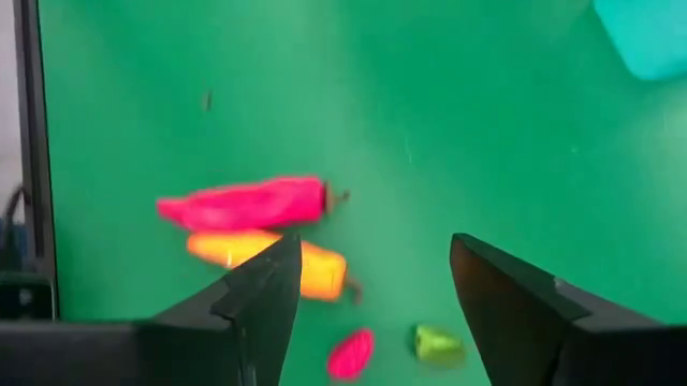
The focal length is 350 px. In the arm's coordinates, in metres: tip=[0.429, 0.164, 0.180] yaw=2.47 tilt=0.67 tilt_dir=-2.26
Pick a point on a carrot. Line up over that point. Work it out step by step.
Carrot: at (322, 272)
Going straight down, the gripper lands at: (352, 283)
Gap right in the picture ≈ -0.023 m
Gap up in the picture ≈ 0.006 m
Picture right, in the arm's axes = (cos(yaw), sin(yaw)) = (cos(2.47), sin(2.47)) = (-0.783, 0.622)
Picture up, in the arm's axes = (-sin(yaw), cos(yaw)) = (-0.622, -0.783)
Move = gap right · picture right + gap up · picture up = -0.023 · (-0.783, 0.622) + 0.006 · (-0.622, -0.783) = (0.014, -0.019) m
Target = tip + move = (0.429, 0.164) + (0.014, -0.019) = (0.443, 0.145) m
Length of the move = √(0.014² + (-0.019)²) = 0.024 m
Already lined up (within 0.02 m)? 0.024 ≥ 0.02, so no
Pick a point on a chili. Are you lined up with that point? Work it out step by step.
Chili: at (247, 204)
Going straight down, the gripper lands at: (352, 283)
Gap right in the picture ≈ -0.081 m
Gap up in the picture ≈ 0.057 m
Picture right, in the arm's axes = (cos(yaw), sin(yaw)) = (cos(2.47), sin(2.47)) = (-0.783, 0.622)
Picture up, in the arm's axes = (-sin(yaw), cos(yaw)) = (-0.622, -0.783)
Move = gap right · picture right + gap up · picture up = -0.081 · (-0.783, 0.622) + 0.057 · (-0.622, -0.783) = (0.028, -0.095) m
Target = tip + move = (0.429, 0.164) + (0.028, -0.095) = (0.457, 0.069) m
Length of the move = √(0.028² + (-0.095)²) = 0.099 m
Lined up (within 0.02 m)? 0.099 ≥ 0.02, so no
